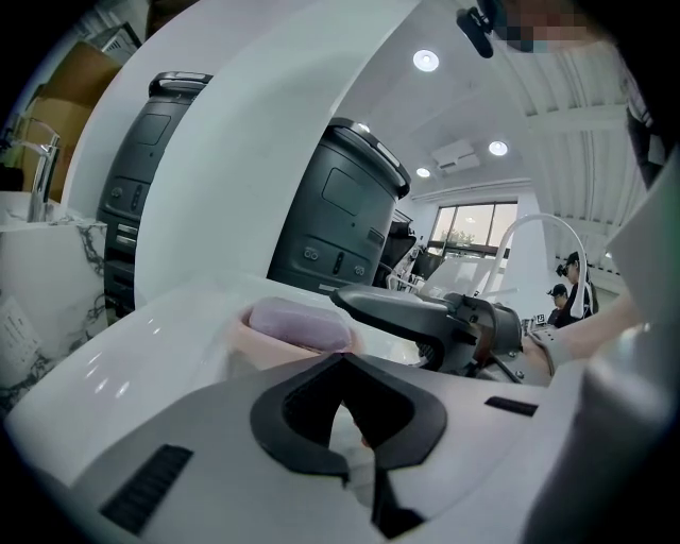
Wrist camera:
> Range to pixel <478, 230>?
173.3 in
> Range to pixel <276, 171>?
7.6 in
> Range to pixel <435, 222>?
248.3 in
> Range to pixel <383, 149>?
19.6 in
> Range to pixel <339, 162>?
19.8 in
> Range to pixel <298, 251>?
20.3 in
